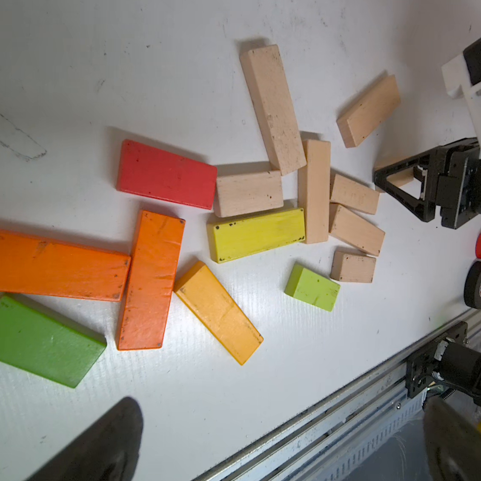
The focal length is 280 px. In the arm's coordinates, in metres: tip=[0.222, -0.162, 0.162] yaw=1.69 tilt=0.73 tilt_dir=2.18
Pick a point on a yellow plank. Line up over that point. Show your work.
Yellow plank: at (200, 290)
Going straight down, the gripper lands at: (165, 305)
Offset right in the picture ≈ 0.026 m
Offset up in the picture ≈ 0.005 m
Picture right, in the arm's axes = (cos(yaw), sin(yaw)) = (cos(1.69), sin(1.69)) = (-0.119, 0.993)
Picture up, in the arm's axes = (-sin(yaw), cos(yaw)) = (-0.993, -0.119)
Move = offset right × picture right + offset up × picture up = 0.026 × (-0.119, 0.993) + 0.005 × (-0.993, -0.119) = (-0.008, 0.025) m
Target = tip + move = (0.222, -0.162) + (-0.008, 0.025) = (0.214, -0.137) m
Distance to move = √((-0.008)² + 0.025²) = 0.026 m
Lined up before moving (within 0.02 m)? 0.026 ≥ 0.02, so no
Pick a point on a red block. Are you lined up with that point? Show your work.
Red block: at (161, 175)
Going straight down, the gripper lands at: (165, 305)
Offset right in the picture ≈ 0.002 m
Offset up in the picture ≈ 0.082 m
Picture right, in the arm's axes = (cos(yaw), sin(yaw)) = (cos(1.69), sin(1.69)) = (-0.119, 0.993)
Picture up, in the arm's axes = (-sin(yaw), cos(yaw)) = (-0.993, -0.119)
Move = offset right × picture right + offset up × picture up = 0.002 × (-0.119, 0.993) + 0.082 × (-0.993, -0.119) = (-0.082, -0.008) m
Target = tip + move = (0.222, -0.162) + (-0.082, -0.008) = (0.140, -0.170) m
Distance to move = √((-0.082)² + (-0.008)²) = 0.082 m
Lined up (within 0.02 m)? 0.082 ≥ 0.02, so no
